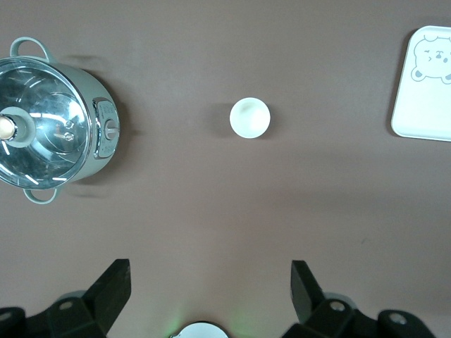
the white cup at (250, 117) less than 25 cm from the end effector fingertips No
